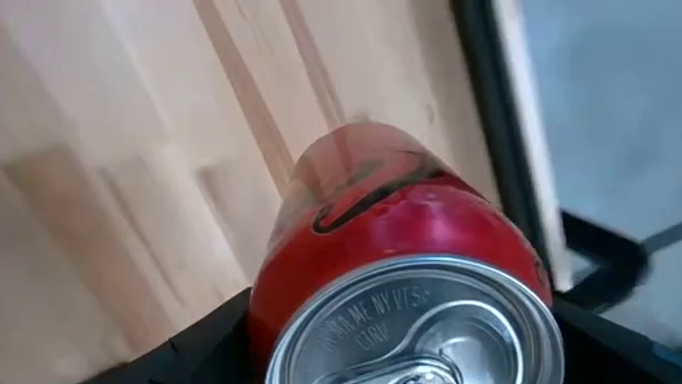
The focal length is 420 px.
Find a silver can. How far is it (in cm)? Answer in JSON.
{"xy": [415, 379], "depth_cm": 7.5}
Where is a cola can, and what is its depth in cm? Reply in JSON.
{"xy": [406, 344], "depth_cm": 7.4}
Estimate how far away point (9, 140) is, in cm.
22.5
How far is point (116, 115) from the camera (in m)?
0.234
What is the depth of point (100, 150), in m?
0.237
